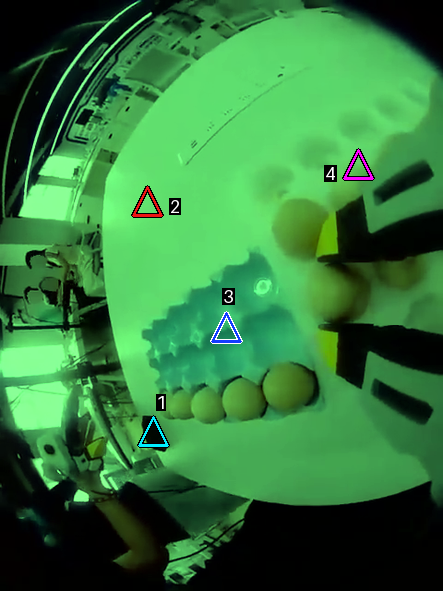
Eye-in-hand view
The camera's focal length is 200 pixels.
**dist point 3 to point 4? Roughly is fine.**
18 cm

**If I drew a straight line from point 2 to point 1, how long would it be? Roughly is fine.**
51 cm

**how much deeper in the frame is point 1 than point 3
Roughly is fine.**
16 cm

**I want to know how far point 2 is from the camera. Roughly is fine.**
35 cm

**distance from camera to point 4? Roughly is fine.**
9 cm

